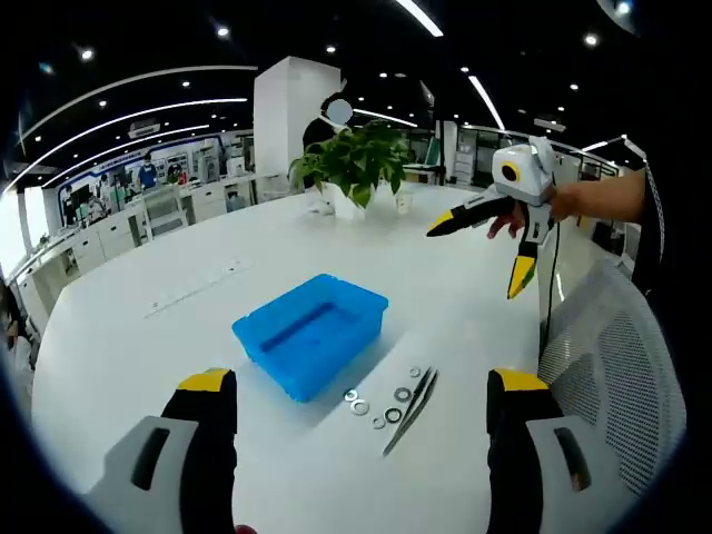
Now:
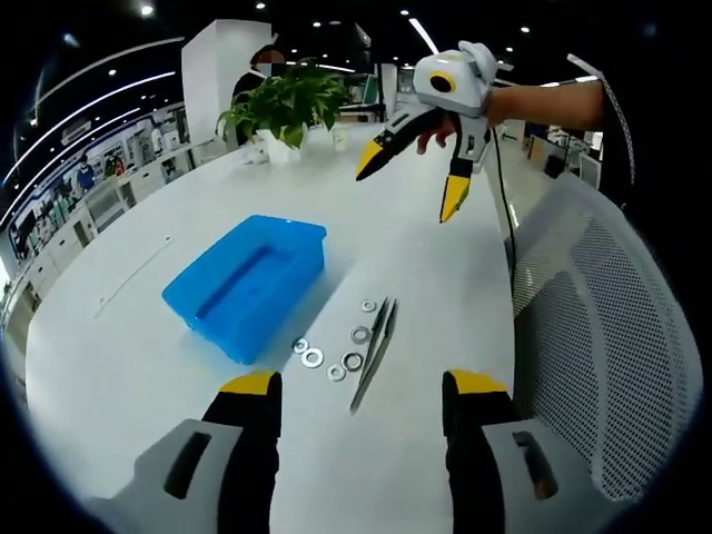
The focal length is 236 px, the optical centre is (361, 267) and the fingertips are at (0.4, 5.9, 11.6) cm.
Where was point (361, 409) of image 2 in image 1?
[393, 454]
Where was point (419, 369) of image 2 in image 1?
[447, 429]
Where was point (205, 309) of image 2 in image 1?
[268, 346]
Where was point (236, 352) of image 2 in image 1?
[298, 392]
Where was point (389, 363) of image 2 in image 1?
[423, 420]
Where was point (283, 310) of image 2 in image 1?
[340, 364]
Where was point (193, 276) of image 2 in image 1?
[263, 316]
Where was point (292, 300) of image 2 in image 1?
[349, 357]
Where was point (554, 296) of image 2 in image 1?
[573, 377]
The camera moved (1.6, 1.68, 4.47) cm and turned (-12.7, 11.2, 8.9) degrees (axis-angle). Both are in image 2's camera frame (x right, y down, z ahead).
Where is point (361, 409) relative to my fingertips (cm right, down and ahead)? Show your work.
Same point in image 1: (393, 454)
Lens distortion: too large to triangulate
Estimated depth ≈ 15.9 cm
Right of the camera ≈ 0.1 cm
Down from the camera ≈ 11.1 cm
Offset = (right, down, depth) - fingertips = (0.1, 11.1, 15.9) - (0.4, 5.9, 11.6) = (-0.3, 5.2, 4.3) cm
Would closing now pinch that exact spot? no
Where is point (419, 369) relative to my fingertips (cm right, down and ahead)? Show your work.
Same point in image 1: (447, 429)
Lens distortion: too large to triangulate
Estimated depth ≈ 18.4 cm
Right of the camera ≈ 5.1 cm
Down from the camera ≈ 8.8 cm
Offset = (right, down, depth) - fingertips = (5.1, 8.8, 18.4) - (0.4, 5.9, 11.6) = (4.7, 2.9, 6.8) cm
Would closing now pinch that exact spot? no
